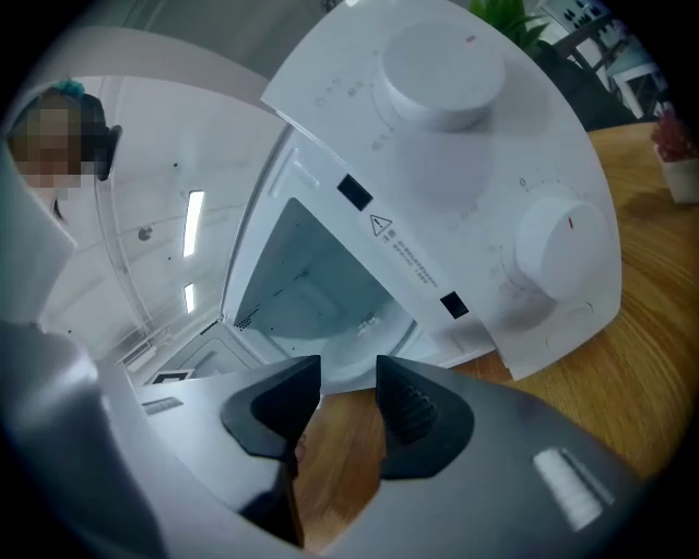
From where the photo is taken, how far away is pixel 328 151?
0.283ft

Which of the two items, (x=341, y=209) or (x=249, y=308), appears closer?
(x=341, y=209)

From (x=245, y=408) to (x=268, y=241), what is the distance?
0.432 feet

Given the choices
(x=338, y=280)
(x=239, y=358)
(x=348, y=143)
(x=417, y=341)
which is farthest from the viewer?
(x=338, y=280)

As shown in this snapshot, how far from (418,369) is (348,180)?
11.3 centimetres

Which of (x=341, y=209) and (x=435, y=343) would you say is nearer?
(x=341, y=209)

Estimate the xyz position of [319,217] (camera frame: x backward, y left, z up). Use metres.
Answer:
(-0.112, 0.021, 0.041)

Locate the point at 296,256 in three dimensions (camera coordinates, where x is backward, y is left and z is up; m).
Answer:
(-0.345, 0.114, 0.043)

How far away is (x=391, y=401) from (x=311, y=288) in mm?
401

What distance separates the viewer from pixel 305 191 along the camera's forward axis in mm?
106

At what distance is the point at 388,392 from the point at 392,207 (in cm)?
10.7

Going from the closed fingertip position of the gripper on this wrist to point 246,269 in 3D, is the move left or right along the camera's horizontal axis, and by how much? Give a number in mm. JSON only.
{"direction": "left", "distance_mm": 109}

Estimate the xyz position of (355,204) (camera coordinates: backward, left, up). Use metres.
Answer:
(-0.099, -0.004, 0.045)

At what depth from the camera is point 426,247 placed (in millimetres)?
93

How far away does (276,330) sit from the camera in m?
0.33

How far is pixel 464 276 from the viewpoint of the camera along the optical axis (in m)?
0.09

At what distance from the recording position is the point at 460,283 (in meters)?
0.09

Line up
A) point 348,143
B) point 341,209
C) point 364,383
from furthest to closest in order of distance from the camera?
1. point 364,383
2. point 341,209
3. point 348,143

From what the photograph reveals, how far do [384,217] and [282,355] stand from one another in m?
0.32

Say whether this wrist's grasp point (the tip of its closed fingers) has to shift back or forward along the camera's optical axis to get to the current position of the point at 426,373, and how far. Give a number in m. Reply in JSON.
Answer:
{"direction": "back", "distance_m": 0.039}

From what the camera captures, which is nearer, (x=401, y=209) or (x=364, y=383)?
(x=401, y=209)

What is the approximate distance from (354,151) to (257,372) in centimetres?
12.8

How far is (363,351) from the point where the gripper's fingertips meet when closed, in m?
0.15

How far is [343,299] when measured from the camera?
1.551 feet

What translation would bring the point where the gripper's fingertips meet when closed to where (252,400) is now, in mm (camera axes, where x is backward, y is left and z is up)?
(59, 29, 7)

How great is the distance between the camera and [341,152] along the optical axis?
84 millimetres

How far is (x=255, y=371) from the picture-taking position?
0.221 ft
